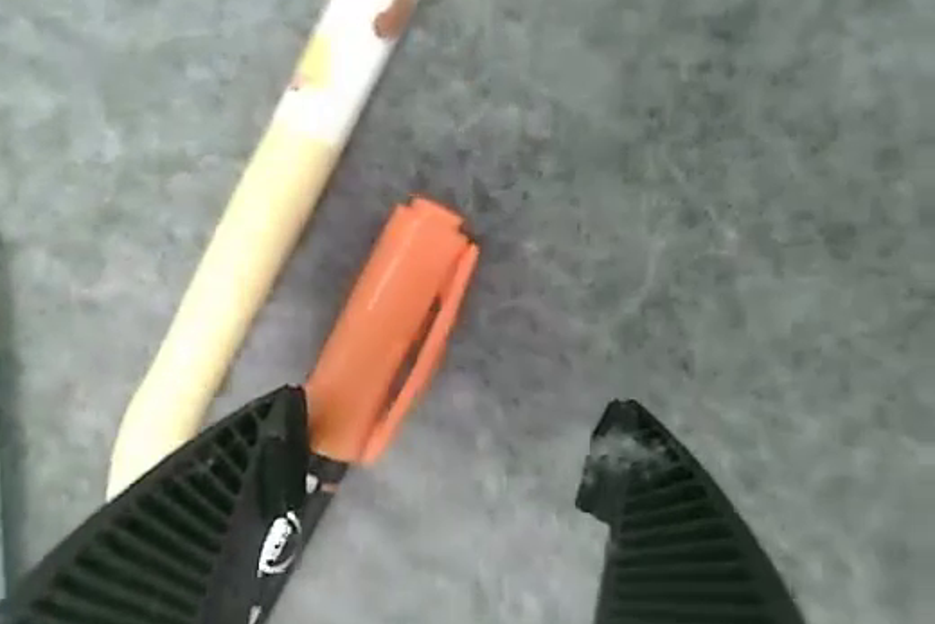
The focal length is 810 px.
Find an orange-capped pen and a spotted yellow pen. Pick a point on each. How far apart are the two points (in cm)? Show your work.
Orange-capped pen: pixel (396, 322), depth ≈ 12.4 cm
Spotted yellow pen: pixel (297, 139), depth ≈ 12.3 cm
Gap in the image plane ≈ 3.2 cm
Depth gap = 12.4 − 12.3 = 0.1 cm
Straight-line distance = √(gap in the image plane² + depth gap²) = √(3.2² + 0.1²) = 3.2 cm
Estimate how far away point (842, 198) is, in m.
0.12
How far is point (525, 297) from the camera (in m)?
0.13
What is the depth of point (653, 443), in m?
0.11
